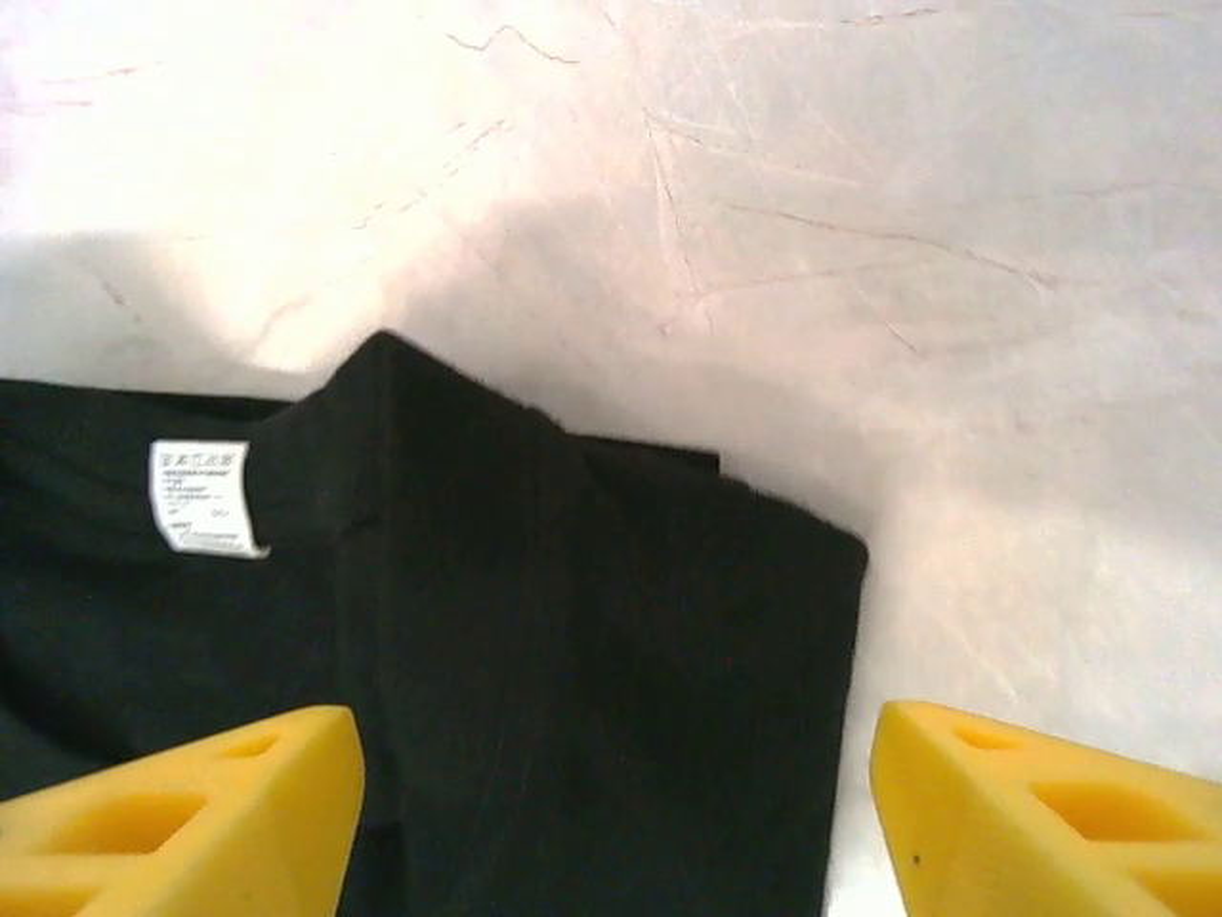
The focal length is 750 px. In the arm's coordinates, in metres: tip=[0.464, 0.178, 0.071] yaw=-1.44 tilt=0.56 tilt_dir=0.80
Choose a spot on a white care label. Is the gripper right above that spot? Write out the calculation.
White care label: at (201, 497)
Where the gripper would land: (700, 651)
Gap right in the image: about -0.114 m
Gap up in the image: about 0.026 m
Image right, in the arm's axes = (cos(yaw), sin(yaw)) = (cos(-1.44), sin(-1.44)) = (0.130, -0.991)
Image up, in the arm's axes = (-sin(yaw), cos(yaw)) = (0.991, 0.130)
Move = gap right * image right + gap up * image up = -0.114 * (0.130, -0.991) + 0.026 * (0.991, 0.130) = (0.011, 0.116) m
Goal = tip + move = (0.464, 0.178) + (0.011, 0.116) = (0.475, 0.294) m
Distance to move = sqrt(0.011^2 + 0.116^2) = 0.117 m
Lined up (within 0.02 m)? 0.117 >= 0.02, so no
